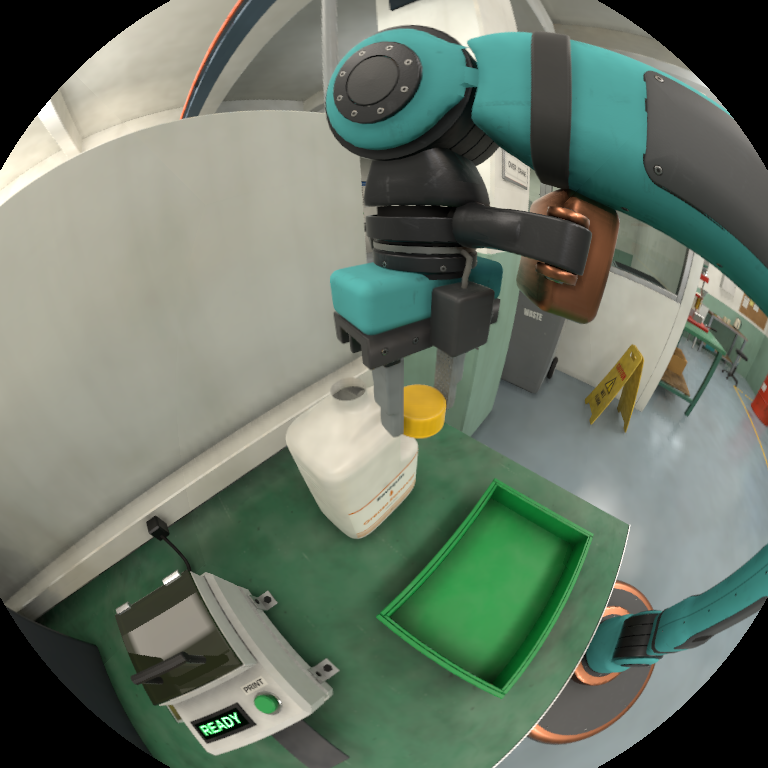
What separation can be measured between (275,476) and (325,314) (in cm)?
34.7

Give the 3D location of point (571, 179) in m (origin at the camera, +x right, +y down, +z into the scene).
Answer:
(0.077, -0.083, 0.065)

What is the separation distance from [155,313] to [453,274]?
15.23 inches

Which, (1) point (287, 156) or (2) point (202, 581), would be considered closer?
(2) point (202, 581)

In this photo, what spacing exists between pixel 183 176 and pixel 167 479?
494 mm

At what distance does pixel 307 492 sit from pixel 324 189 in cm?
56.2

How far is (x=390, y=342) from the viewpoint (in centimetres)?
14.0

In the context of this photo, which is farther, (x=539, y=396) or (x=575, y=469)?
(x=539, y=396)

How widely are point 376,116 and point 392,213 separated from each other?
53mm

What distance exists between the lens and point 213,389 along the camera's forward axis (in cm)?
38.6

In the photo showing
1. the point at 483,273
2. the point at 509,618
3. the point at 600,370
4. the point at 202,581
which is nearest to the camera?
the point at 483,273

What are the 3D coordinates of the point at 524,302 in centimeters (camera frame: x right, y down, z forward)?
(90.7, -52.6, 148.9)

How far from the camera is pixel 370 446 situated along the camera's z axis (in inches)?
11.29

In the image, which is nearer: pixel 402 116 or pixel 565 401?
pixel 402 116

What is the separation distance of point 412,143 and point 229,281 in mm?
360

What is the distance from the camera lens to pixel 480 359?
1097 mm

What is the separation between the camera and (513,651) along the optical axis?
207 millimetres

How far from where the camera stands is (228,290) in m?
0.342

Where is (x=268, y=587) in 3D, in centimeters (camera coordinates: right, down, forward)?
(-18.8, 33.1, 31.3)

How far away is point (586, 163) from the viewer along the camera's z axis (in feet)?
0.172

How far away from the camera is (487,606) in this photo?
0.277 meters

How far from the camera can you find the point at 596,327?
162.0cm

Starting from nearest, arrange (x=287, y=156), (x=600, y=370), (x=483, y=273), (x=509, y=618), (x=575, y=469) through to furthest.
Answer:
1. (x=483, y=273)
2. (x=509, y=618)
3. (x=287, y=156)
4. (x=575, y=469)
5. (x=600, y=370)
